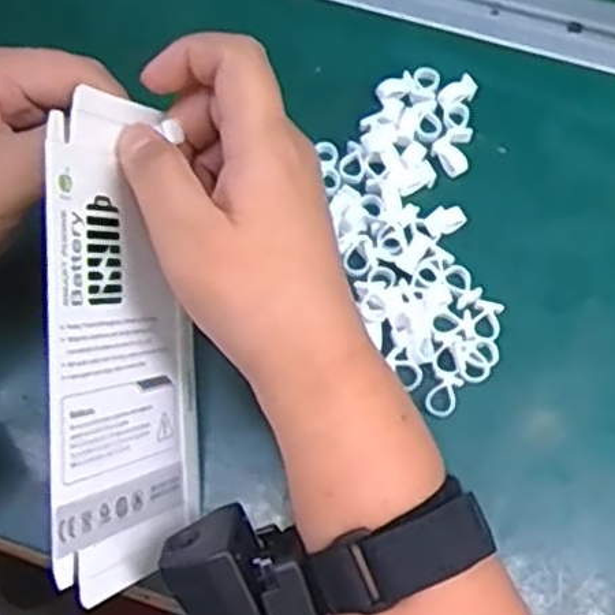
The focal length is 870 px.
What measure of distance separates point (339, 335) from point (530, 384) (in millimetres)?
124

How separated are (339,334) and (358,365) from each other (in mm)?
13

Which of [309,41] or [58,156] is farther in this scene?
[309,41]

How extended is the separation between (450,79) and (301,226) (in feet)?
0.574

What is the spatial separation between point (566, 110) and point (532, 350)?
12.3cm

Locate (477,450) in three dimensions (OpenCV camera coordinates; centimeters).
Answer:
(7.1, 6.0, 36.9)

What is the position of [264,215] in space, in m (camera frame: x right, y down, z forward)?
(-0.014, -0.030, 0.279)

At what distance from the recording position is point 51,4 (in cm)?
45.5

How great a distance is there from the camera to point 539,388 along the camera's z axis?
377mm

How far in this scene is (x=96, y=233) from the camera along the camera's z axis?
0.298 meters

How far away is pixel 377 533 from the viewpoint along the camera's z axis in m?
0.287

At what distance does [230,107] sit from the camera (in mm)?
293

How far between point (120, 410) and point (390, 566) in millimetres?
107

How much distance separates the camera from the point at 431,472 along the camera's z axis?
30.4 centimetres

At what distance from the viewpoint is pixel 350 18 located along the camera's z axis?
1.449ft

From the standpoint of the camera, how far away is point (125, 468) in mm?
312

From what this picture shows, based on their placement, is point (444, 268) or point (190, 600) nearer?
point (190, 600)

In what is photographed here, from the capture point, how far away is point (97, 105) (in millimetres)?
296

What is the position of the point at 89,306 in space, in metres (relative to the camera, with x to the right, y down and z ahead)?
(-0.073, 0.000, 0.294)

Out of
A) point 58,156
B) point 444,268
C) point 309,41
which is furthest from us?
point 309,41

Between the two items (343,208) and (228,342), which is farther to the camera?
(343,208)

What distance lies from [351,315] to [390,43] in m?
0.197

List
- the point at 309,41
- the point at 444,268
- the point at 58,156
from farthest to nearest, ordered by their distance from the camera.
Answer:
the point at 309,41, the point at 444,268, the point at 58,156
